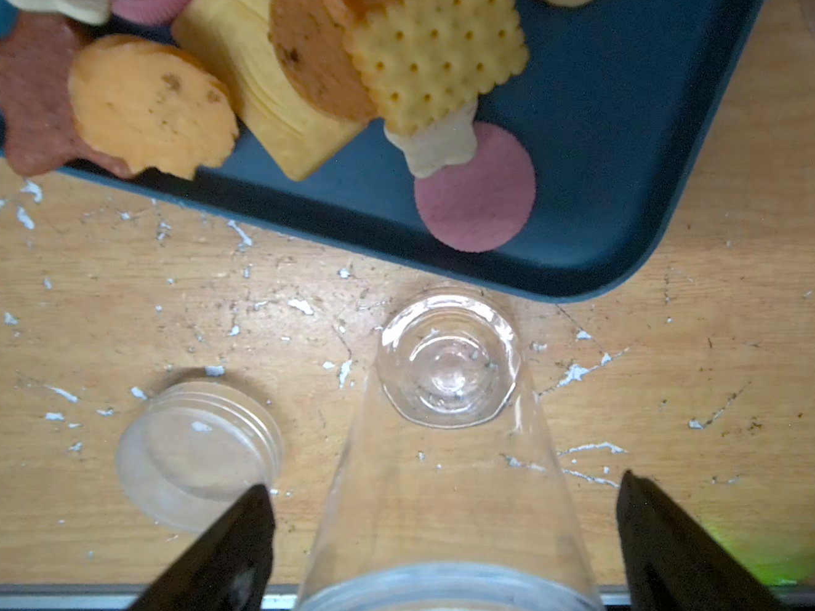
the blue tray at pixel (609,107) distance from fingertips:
12 cm
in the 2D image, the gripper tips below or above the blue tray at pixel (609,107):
below
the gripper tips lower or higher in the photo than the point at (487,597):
higher
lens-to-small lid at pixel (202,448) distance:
19 cm
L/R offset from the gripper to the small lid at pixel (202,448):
11 cm to the left
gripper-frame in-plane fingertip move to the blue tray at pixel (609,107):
6 cm to the right, 7 cm up
